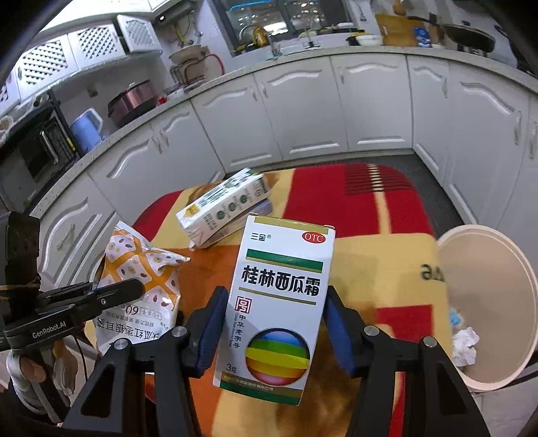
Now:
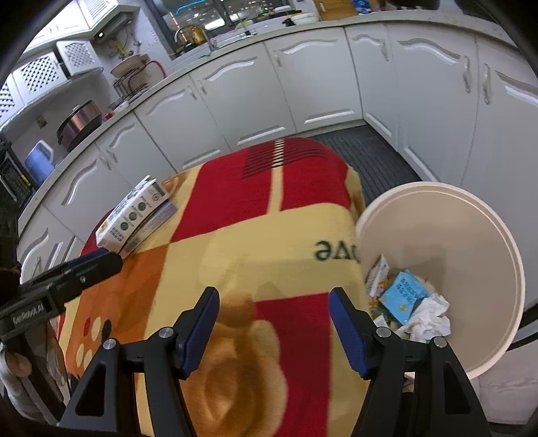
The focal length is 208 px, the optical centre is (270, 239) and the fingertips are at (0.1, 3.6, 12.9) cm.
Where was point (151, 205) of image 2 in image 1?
[252, 200]
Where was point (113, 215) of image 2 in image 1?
[207, 201]
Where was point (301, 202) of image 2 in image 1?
[407, 229]
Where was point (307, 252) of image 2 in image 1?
[415, 271]
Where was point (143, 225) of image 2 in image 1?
[237, 218]
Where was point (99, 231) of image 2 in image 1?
[184, 214]
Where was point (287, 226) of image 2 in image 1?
[398, 247]
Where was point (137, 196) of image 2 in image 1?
[240, 187]
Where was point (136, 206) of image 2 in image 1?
[237, 197]
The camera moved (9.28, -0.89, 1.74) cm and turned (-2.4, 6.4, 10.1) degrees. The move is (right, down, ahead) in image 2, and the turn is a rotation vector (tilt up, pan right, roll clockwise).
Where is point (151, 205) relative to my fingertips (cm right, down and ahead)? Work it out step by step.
In image 1: (252, 200)
Lens distortion: too large to triangulate
Estimated depth ~ 23.3 cm
Right of the camera ~ -15.3 cm
Down from the camera ~ -4.4 cm
From the fingertips = (right, down, depth) - fingertips = (-15.3, -4.4, 23.3) - (0.1, 3.6, 12.9) = (-15.4, -8.0, 10.4) cm
If I closed now, would that point be between the fingertips? no
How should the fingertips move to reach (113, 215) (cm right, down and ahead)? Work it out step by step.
In image 1: (207, 201)
Lens distortion: too large to triangulate
Estimated depth ~ 21.3 cm
Right of the camera ~ -20.5 cm
Down from the camera ~ -3.1 cm
From the fingertips = (right, down, depth) - fingertips = (-20.5, -3.1, 21.3) - (0.1, 3.6, 12.9) = (-20.6, -6.7, 8.4) cm
If I closed now, would that point be between the fingertips? no
